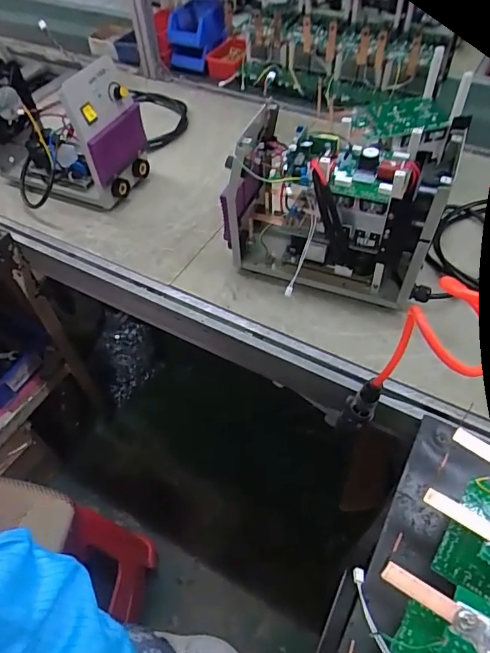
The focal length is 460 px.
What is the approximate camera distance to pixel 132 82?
1275 mm

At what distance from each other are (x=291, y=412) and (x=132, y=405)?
0.502 m

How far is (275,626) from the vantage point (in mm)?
1070

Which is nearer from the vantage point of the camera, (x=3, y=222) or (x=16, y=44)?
(x=3, y=222)

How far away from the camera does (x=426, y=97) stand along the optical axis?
85.8cm

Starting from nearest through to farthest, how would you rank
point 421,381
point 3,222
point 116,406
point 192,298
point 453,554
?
point 453,554, point 421,381, point 192,298, point 3,222, point 116,406

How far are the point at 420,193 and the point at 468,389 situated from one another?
0.271 metres

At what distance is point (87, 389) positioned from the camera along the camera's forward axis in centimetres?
123.2

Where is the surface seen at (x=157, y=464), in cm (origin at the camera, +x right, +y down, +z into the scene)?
(-25.9, 40.7, 135.5)

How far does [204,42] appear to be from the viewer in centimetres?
124.5

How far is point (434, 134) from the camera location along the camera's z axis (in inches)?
31.82

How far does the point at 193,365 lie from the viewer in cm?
145.7

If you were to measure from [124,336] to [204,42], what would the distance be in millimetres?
862

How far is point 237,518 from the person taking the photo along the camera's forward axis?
124.3cm

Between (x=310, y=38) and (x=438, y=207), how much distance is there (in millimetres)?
675

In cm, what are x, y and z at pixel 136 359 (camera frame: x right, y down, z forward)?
(-33.6, 10.3, 141.9)

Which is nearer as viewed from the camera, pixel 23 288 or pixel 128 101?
pixel 128 101

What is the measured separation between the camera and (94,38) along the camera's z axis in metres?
1.381

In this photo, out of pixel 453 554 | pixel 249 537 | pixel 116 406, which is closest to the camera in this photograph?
pixel 453 554

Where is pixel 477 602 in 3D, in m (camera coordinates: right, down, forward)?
(0.186, 0.221, 0.368)

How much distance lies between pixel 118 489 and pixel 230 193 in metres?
0.956

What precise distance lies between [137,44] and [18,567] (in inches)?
53.72
